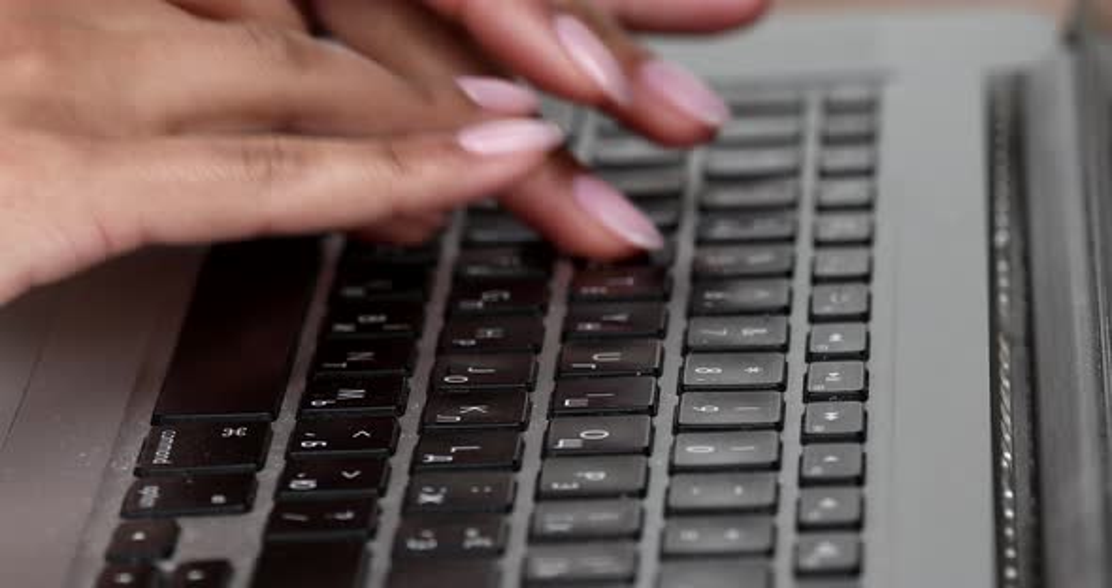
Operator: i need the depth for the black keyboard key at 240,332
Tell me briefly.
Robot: Looks like 0.408 m.
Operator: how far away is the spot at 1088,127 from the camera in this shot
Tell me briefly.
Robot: Somewhere near 0.435 m.
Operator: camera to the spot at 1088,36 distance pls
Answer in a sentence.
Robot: That's 0.459 m.
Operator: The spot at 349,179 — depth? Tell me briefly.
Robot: 0.402 m, roughly.
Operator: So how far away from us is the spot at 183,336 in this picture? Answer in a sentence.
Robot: It's roughly 0.408 m from the lens.
